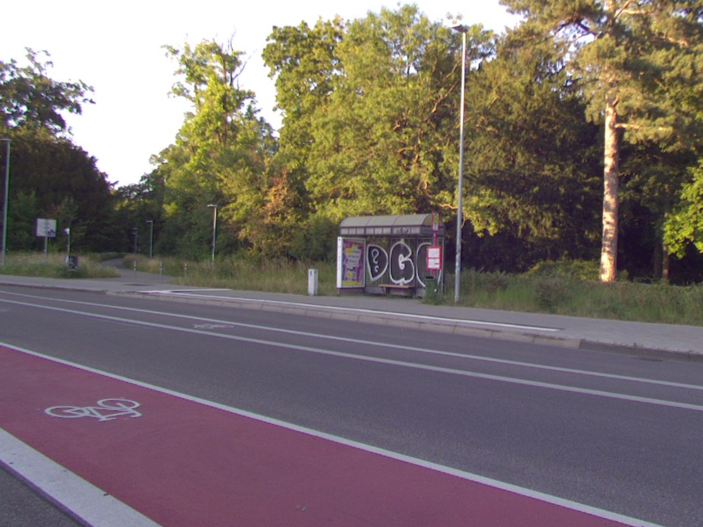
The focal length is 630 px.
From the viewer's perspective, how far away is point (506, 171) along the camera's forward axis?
4281 centimetres

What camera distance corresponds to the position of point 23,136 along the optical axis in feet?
201

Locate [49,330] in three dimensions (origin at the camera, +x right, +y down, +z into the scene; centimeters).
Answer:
(-590, 127, 1314)

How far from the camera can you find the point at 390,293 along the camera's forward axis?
2372cm

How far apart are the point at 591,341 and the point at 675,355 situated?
1.71m

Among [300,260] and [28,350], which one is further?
[300,260]

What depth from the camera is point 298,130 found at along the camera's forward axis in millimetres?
50704

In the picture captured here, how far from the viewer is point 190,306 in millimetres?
20897

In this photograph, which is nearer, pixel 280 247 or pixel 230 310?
pixel 230 310

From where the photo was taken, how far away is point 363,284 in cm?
2456

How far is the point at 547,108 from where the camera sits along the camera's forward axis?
46.4 meters

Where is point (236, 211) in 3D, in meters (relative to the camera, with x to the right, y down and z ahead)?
(-7.40, -3.37, 42.01)

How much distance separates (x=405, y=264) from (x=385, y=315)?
7.35 metres

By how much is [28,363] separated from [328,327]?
6.80 m

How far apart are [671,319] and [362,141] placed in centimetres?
2842

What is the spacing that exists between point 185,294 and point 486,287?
12.0 meters

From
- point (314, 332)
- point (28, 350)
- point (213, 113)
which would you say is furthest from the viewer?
point (213, 113)

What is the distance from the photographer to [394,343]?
1195cm

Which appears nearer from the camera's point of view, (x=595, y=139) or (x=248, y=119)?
(x=595, y=139)

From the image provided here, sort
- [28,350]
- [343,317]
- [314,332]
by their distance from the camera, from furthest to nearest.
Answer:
[343,317] > [314,332] > [28,350]

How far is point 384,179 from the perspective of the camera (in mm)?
35148

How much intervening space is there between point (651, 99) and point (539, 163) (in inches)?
592

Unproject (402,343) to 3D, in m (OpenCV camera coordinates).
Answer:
(1.00, 1.49, 12.09)
